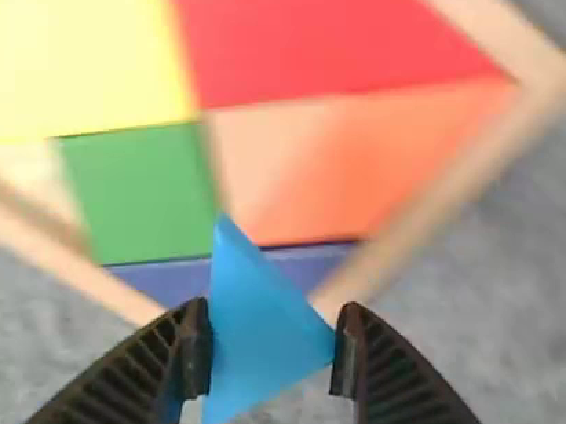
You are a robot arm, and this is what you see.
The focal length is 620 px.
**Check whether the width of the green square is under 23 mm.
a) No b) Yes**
a) No

